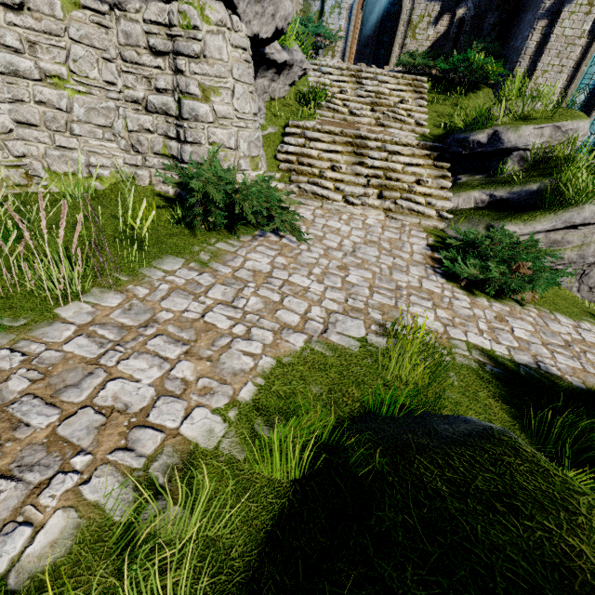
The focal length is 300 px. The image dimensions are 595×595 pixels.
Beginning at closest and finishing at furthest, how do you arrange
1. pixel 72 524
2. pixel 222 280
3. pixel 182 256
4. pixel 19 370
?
pixel 72 524
pixel 19 370
pixel 222 280
pixel 182 256

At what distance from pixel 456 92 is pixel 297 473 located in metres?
14.0

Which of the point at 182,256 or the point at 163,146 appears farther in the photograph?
the point at 163,146

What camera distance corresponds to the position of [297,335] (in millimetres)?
3613

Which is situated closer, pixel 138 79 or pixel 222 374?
pixel 222 374

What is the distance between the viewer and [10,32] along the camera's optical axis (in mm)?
5086

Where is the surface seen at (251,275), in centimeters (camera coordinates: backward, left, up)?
(-453, 70, 33)

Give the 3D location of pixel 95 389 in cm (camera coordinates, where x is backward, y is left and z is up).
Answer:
(-248, 169, -76)

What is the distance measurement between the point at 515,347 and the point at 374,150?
670 cm

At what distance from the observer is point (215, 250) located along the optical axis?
16.2ft

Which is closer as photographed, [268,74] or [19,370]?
[19,370]

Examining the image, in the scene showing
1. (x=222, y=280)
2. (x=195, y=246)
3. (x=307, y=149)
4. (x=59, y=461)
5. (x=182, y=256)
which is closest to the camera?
(x=59, y=461)

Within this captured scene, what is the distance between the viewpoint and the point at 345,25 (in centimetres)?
1345

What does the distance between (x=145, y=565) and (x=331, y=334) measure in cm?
268

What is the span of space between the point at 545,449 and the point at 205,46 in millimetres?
7633

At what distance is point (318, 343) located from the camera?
3572 millimetres

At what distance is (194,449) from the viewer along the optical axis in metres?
2.29

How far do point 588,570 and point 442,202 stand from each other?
25.8ft

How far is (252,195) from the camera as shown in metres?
5.02

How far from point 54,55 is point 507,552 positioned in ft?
28.5

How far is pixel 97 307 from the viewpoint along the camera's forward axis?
3.32 m

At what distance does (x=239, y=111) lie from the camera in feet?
19.2

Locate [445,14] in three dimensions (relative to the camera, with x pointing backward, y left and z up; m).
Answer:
(-12.45, -6.20, 11.84)
